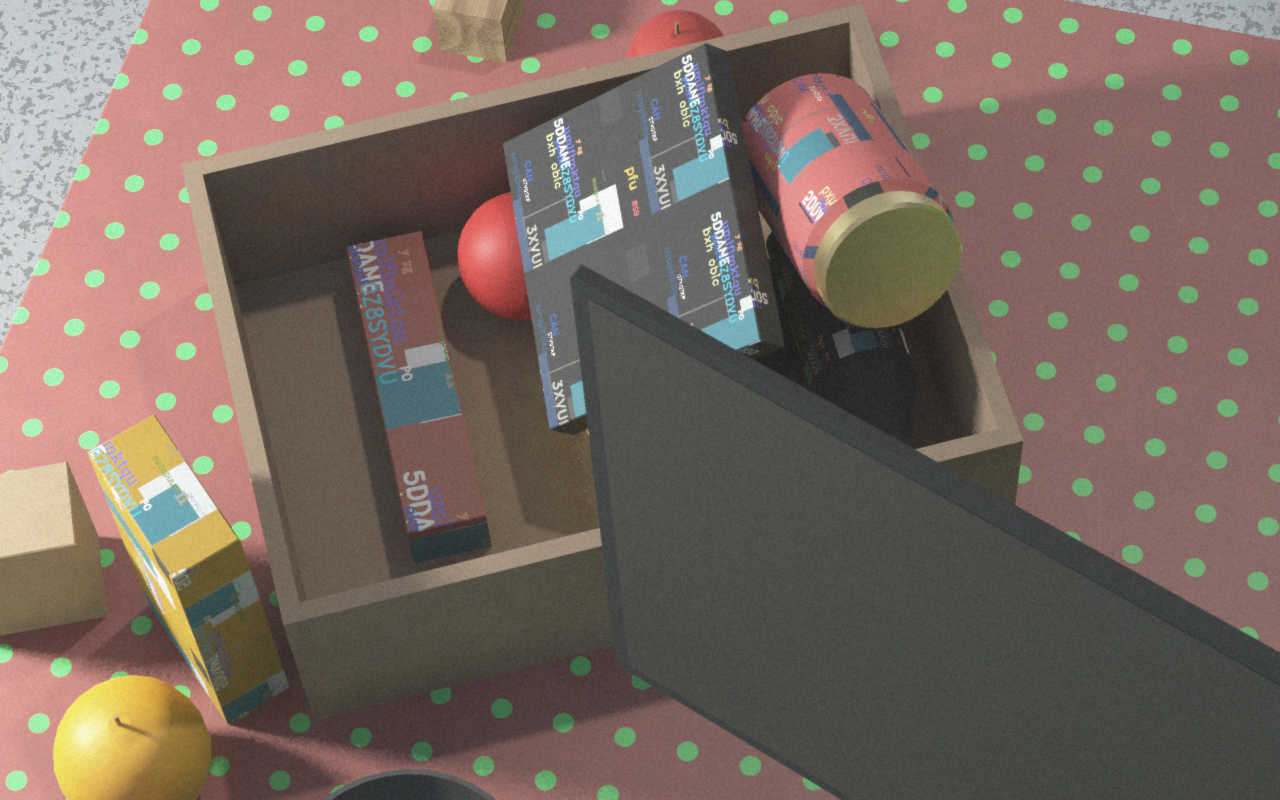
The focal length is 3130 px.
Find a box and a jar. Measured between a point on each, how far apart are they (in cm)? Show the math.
Box: pixel (418, 398), depth ~ 177.8 cm
Jar: pixel (849, 202), depth ~ 164.1 cm
Difference in the image plane ~ 25.7 cm
Depth difference = 177.8 - 164.1 = 13.7 cm
Straight-line distance = sqrt(difference in the image plane**2 + depth difference**2) = sqrt(25.7**2 + 13.7**2) = 29.1 cm
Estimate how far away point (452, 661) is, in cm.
170.6
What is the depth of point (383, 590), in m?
1.629
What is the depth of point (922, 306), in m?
1.676
